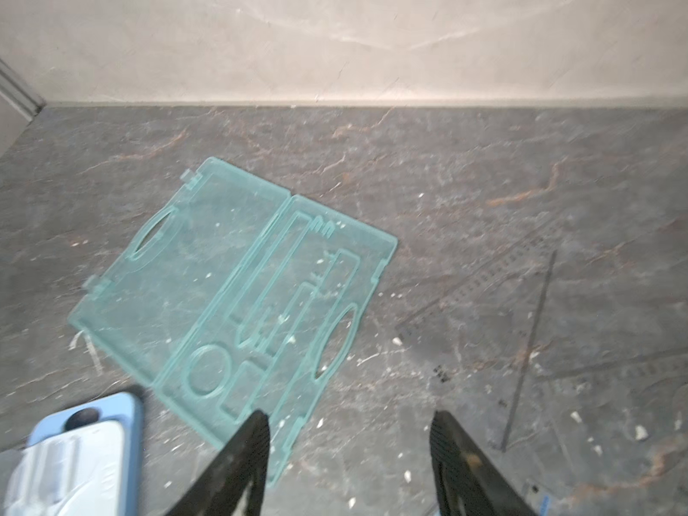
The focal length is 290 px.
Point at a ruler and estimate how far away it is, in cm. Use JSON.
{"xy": [508, 265], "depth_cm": 31.8}
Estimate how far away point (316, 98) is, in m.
0.48
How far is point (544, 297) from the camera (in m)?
0.30
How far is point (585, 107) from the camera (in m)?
0.42
